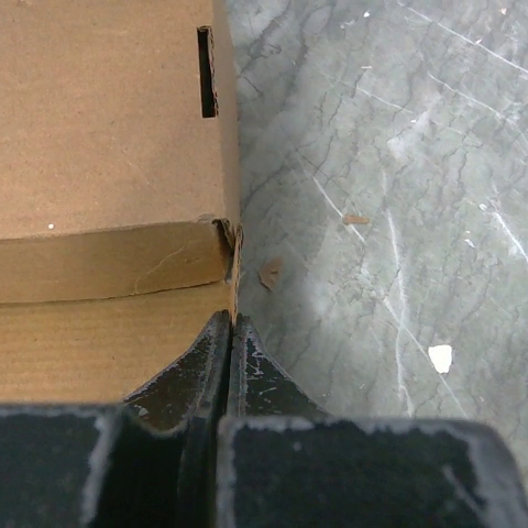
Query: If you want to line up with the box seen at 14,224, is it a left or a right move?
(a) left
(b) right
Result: (a) left
